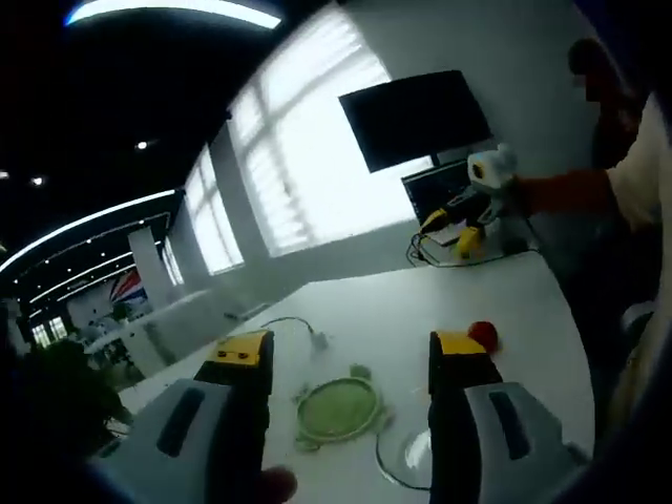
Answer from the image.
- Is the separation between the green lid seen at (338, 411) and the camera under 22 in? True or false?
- true
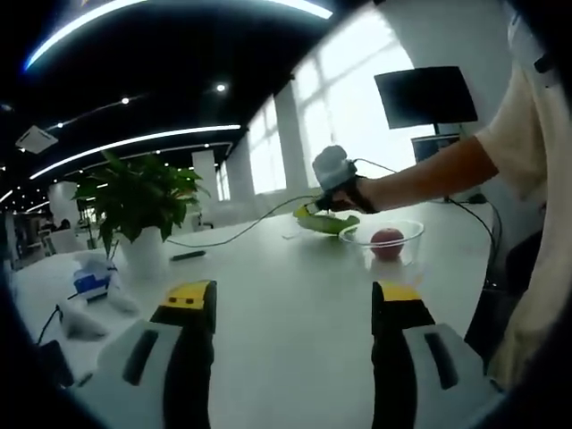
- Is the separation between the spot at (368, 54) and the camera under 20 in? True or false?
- false
